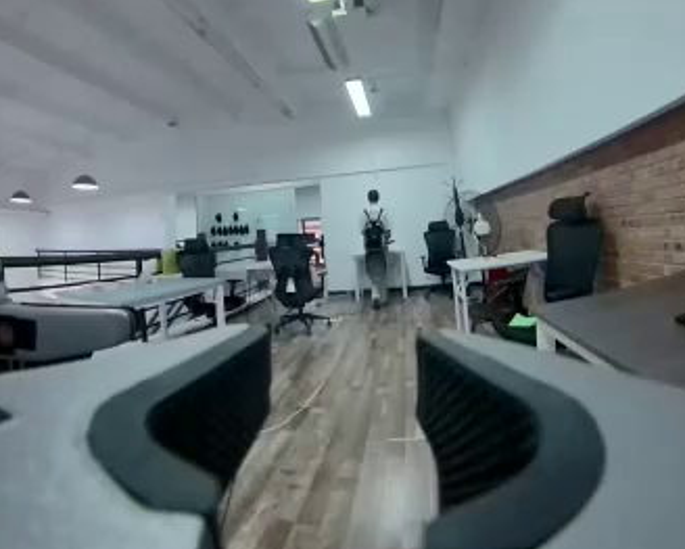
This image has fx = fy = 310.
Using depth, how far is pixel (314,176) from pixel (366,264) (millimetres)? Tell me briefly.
Taking depth into account, pixel (314,176) and pixel (366,264) are 1689 mm apart.
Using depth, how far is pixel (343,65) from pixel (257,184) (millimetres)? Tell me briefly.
Taking depth into account, pixel (343,65) and pixel (257,184) are 2759 mm apart.
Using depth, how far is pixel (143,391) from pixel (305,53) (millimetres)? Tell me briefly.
Taking depth into account, pixel (143,391) and pixel (305,53) are 4143 mm apart.
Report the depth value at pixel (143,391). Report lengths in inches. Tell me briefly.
Pixel (143,391) sits 2.4 in from the camera.
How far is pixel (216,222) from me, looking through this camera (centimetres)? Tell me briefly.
The distance between the lens and pixel (216,222) is 506.4 cm.
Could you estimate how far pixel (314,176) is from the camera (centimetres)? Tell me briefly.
Measured from the camera, pixel (314,176) is 498.6 cm away.
